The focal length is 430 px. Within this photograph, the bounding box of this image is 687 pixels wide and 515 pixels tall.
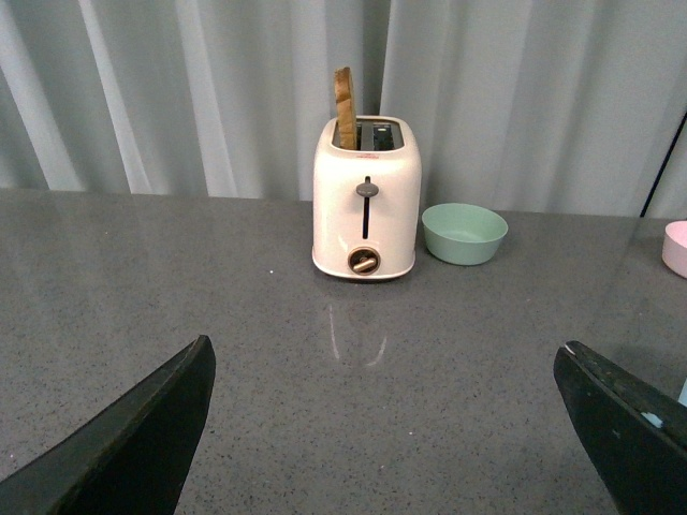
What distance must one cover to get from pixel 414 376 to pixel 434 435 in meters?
0.068

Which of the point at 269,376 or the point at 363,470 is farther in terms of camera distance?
the point at 269,376

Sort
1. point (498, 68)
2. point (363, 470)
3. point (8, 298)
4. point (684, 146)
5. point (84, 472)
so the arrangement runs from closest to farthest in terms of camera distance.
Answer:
point (84, 472)
point (363, 470)
point (8, 298)
point (498, 68)
point (684, 146)

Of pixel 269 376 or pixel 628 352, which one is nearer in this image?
pixel 269 376

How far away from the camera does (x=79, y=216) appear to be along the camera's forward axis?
71.5 centimetres

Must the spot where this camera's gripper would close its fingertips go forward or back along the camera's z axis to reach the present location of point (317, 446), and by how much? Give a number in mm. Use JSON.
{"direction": "forward", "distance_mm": 248}

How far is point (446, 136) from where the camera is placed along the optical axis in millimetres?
704

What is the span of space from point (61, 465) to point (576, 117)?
77.4 centimetres

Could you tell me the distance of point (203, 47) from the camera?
0.623 metres

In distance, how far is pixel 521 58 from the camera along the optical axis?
1.989 feet

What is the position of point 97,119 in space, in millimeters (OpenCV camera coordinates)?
(-424, -248, 731)

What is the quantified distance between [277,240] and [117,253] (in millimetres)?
228

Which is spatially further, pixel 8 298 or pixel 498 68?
pixel 498 68

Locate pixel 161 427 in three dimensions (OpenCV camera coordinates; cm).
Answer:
(-3.3, 3.0, 7.7)

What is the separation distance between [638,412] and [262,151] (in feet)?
2.393

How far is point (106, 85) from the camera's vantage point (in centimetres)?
66.6

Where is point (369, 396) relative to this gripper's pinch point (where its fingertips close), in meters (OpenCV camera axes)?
(0.016, 0.101, 0.294)

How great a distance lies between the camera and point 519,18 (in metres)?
0.582

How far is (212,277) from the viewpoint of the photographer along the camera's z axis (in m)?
0.560

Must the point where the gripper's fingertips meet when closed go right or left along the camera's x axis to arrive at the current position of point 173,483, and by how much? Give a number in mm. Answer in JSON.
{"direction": "left", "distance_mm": 42}

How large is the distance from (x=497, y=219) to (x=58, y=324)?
58.1cm

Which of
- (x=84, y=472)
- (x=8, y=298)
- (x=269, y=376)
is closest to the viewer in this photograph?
(x=84, y=472)

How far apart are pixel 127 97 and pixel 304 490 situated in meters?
0.647

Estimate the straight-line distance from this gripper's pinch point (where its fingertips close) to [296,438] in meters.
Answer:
0.288

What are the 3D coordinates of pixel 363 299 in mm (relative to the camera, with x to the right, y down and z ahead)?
(24, 44, 524)

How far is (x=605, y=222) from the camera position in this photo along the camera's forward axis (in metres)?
0.728

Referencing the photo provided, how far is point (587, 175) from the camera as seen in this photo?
71.6cm
